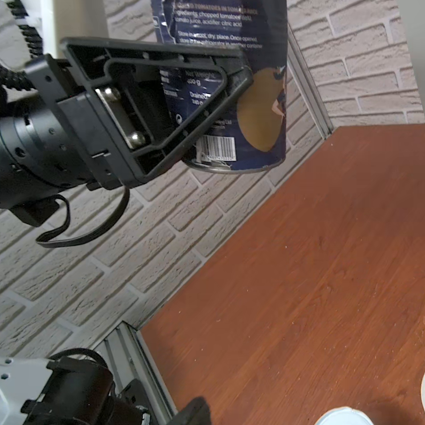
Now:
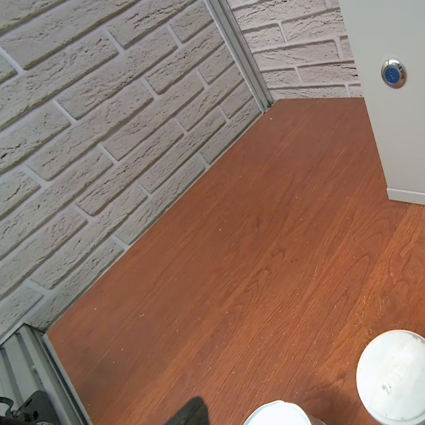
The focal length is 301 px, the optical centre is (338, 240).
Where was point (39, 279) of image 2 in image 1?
[136, 284]
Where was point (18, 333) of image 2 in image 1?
[118, 328]
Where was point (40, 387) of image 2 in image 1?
[136, 376]
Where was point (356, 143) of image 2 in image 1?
[414, 168]
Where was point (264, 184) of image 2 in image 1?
[326, 206]
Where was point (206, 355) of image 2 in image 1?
[274, 361]
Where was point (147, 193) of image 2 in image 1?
[222, 212]
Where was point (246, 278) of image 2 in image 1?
[310, 293]
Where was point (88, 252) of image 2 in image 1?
[174, 263]
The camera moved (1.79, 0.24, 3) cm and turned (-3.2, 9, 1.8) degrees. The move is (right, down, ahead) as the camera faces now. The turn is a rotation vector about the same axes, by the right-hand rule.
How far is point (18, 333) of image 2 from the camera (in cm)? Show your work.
Match in image 1: (118, 328)
Lens distortion: small, but non-square pixels can throw off triangulation
Depth ~ 56.9 cm
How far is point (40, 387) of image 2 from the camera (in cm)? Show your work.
Match in image 1: (136, 376)
Lens distortion: small, but non-square pixels can throw off triangulation
Depth ~ 45.6 cm
